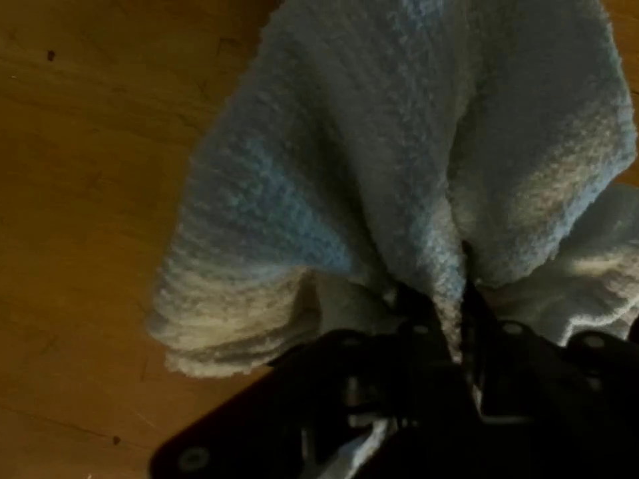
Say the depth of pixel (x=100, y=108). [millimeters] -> approximately 295 mm
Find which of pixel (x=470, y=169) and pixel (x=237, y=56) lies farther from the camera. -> pixel (x=237, y=56)
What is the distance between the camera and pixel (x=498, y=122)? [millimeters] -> approximately 153 mm
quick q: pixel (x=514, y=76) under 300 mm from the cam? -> yep
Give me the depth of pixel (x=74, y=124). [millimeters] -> approximately 298 mm
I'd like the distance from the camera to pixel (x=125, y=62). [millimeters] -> approximately 290 mm
